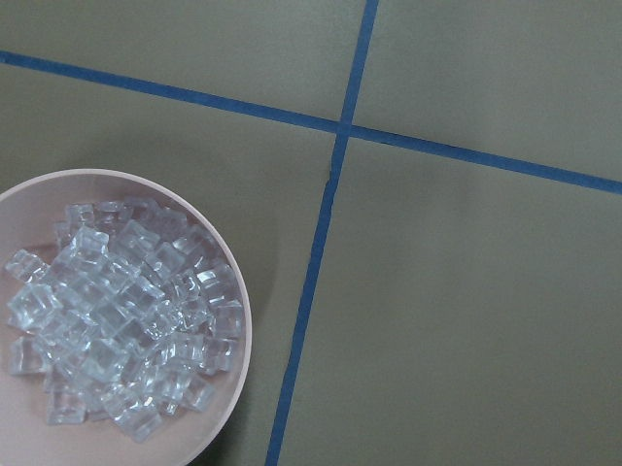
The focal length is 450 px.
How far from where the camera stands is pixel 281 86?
1.221ft

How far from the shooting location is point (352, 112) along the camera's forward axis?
0.372 meters

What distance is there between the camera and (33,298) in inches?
12.30

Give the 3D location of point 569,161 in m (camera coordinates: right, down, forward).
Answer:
(0.213, -0.058, 0.372)

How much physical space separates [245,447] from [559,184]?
0.338 m

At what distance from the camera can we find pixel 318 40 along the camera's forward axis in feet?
1.222

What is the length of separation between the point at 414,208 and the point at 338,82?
122 mm

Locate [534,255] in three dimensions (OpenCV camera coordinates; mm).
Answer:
(183, 20, 371)

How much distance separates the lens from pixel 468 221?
371 millimetres

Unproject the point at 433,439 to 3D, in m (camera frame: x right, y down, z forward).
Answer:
(0.100, 0.171, 0.370)

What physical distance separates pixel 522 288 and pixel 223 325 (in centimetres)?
24.3

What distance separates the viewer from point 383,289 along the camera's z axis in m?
0.371

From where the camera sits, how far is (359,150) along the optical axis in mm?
372

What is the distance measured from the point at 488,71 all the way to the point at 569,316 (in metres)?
0.214

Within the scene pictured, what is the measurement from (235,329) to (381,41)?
259 millimetres

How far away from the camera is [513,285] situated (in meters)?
0.371

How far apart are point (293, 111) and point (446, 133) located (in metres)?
0.128

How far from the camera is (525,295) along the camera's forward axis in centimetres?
37.1
